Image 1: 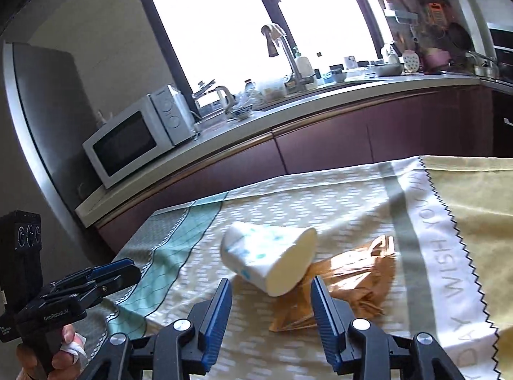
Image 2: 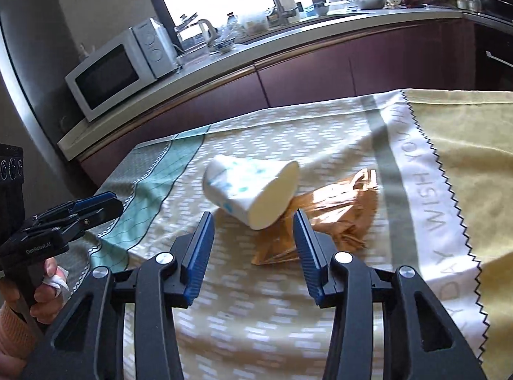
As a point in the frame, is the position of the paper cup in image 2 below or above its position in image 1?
Above
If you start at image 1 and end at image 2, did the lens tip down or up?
Down
